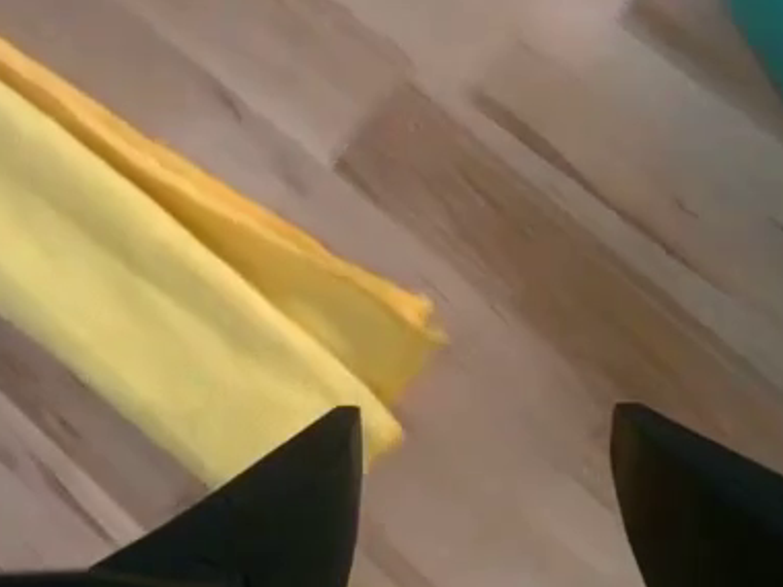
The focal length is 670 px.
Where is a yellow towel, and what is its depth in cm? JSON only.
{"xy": [227, 330], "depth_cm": 21.9}
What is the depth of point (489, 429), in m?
0.207
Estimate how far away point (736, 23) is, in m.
0.203
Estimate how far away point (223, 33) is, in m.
0.224
